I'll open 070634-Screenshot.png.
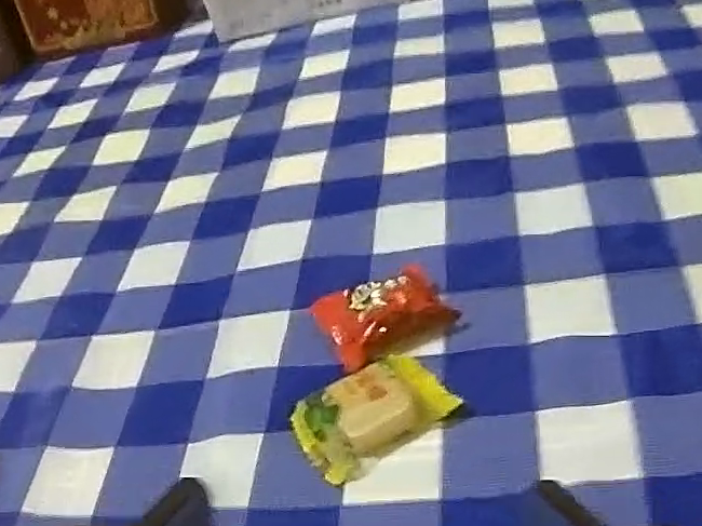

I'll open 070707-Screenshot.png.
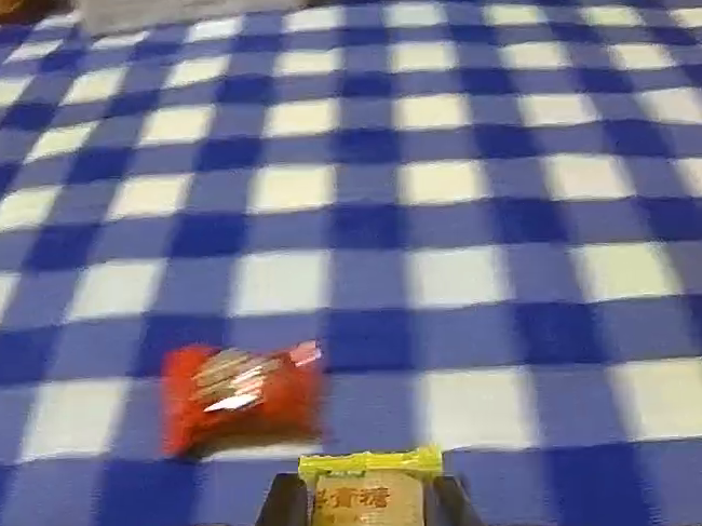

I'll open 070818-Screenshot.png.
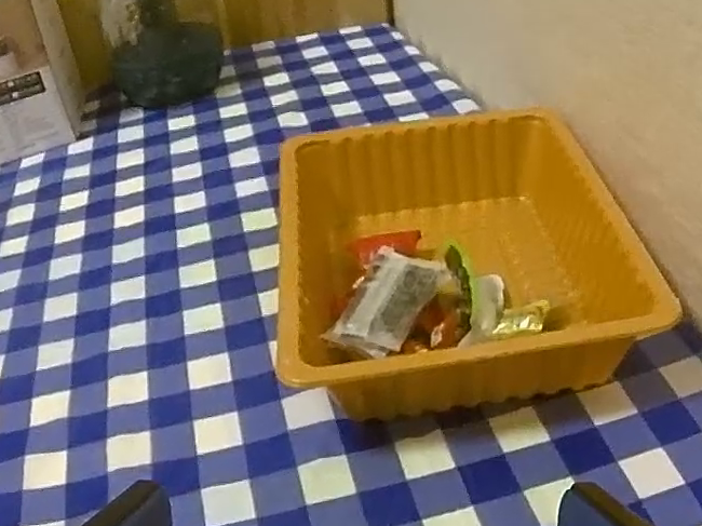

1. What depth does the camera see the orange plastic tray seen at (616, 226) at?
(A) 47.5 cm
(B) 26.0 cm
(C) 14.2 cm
A
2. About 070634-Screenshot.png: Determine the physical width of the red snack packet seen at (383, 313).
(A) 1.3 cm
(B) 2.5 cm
B
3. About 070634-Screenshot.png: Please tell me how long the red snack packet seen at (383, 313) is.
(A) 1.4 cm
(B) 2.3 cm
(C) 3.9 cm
C
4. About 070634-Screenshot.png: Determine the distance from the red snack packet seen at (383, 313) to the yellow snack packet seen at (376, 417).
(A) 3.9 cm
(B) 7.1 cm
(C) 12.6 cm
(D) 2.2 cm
A
